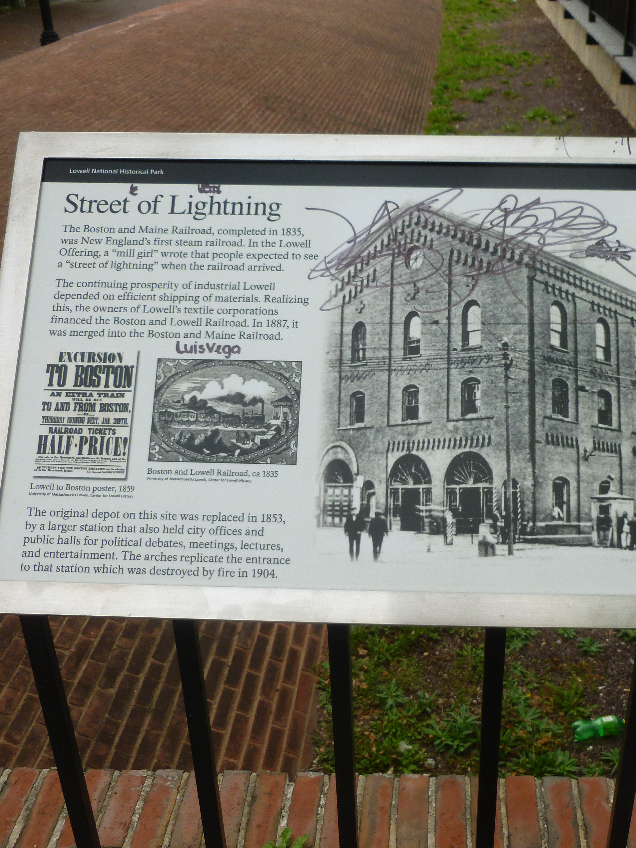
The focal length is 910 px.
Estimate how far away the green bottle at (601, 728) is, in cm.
355.8
